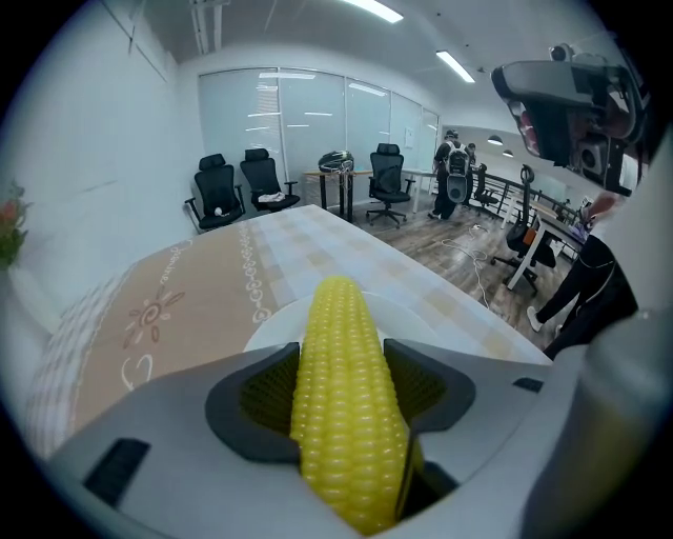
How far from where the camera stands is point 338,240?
267 mm

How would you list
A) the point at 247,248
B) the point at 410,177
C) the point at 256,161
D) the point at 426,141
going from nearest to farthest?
the point at 247,248, the point at 256,161, the point at 410,177, the point at 426,141

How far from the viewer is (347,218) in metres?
2.356

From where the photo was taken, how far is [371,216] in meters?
2.542

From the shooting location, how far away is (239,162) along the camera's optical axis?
1722 millimetres

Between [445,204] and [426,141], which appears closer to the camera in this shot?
[445,204]

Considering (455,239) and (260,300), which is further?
(455,239)

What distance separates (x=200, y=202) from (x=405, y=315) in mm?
2510

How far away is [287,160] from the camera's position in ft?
6.710

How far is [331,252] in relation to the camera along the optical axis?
238 millimetres

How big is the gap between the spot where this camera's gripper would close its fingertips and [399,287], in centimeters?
9.5

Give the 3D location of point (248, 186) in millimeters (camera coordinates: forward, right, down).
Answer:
(1951, -1264, -1152)

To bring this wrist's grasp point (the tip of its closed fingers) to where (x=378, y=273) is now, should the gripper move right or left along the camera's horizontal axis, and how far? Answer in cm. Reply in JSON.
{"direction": "right", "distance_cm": 4.3}

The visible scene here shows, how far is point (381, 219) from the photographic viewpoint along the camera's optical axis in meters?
2.432

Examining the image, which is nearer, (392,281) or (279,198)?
(392,281)

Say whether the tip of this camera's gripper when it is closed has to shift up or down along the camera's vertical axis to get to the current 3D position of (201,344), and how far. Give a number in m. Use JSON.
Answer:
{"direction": "down", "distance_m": 0.020}

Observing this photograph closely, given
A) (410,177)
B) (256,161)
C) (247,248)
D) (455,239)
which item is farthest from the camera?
(410,177)

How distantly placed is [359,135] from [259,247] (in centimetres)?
312.9

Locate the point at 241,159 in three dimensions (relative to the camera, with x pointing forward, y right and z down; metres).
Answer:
(1.715, -1.302, -1.465)

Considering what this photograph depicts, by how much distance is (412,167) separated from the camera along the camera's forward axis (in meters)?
3.343

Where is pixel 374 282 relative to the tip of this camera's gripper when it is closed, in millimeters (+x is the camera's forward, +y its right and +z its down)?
(73, 35, -36)

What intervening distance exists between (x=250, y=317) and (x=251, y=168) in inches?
89.39

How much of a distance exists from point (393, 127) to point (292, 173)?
2319 millimetres

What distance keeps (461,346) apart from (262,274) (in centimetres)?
23.6

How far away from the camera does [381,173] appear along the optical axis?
2.098m

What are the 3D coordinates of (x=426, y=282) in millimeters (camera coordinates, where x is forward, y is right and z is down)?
(180, 108, 18)

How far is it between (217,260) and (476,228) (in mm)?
3348
